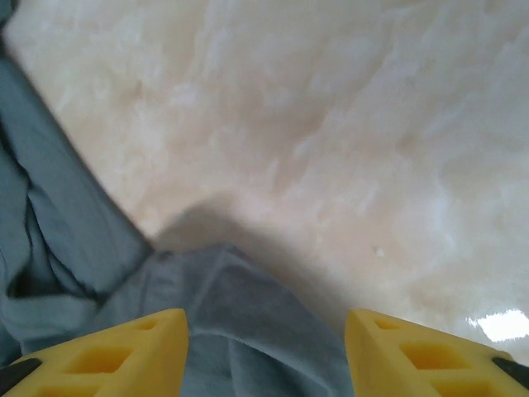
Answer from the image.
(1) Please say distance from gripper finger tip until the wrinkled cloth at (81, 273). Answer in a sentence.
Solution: Distance is 18.7 centimeters.
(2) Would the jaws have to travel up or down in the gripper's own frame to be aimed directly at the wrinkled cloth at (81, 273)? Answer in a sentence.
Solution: Shift down.
